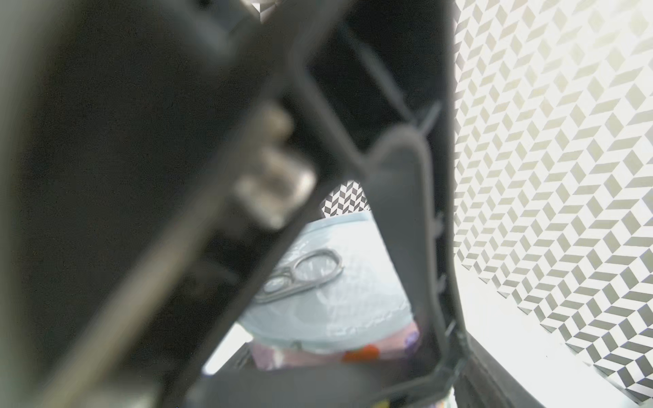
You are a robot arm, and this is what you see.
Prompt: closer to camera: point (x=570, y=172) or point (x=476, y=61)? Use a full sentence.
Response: Out of point (x=570, y=172) and point (x=476, y=61), closest to the camera is point (x=570, y=172).

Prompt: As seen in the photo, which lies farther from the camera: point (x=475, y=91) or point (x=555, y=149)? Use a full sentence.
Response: Given point (x=475, y=91) and point (x=555, y=149), the farther one from the lens is point (x=475, y=91).

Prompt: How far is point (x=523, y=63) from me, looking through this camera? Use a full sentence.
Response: The depth of point (x=523, y=63) is 446 millimetres.

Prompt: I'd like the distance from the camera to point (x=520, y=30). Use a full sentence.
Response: From where the picture was taken, point (x=520, y=30) is about 438 millimetres away.

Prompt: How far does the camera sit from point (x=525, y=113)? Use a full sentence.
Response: The distance between the lens and point (x=525, y=113) is 462 millimetres.

